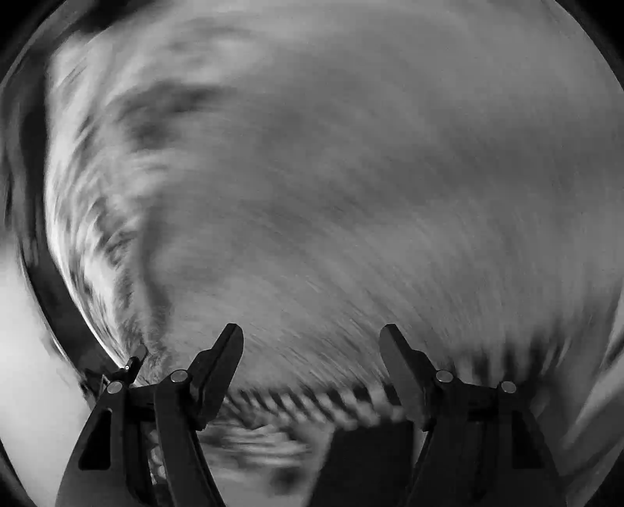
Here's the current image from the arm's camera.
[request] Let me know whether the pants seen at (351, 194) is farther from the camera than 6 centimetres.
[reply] Yes.
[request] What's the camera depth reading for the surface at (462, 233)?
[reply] 11.0 centimetres.
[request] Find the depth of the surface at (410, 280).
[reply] 13.1 centimetres.
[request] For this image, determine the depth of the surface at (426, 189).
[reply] 10.9 centimetres.
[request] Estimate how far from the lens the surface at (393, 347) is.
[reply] 9.6 centimetres.
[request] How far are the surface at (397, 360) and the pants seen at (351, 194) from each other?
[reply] 8.6 centimetres.
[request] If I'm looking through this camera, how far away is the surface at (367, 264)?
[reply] 13.7 centimetres.
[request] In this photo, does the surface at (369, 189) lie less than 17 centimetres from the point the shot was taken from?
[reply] Yes.
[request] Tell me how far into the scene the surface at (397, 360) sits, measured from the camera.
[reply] 9.0 centimetres.
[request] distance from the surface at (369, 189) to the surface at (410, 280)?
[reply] 5.6 centimetres.
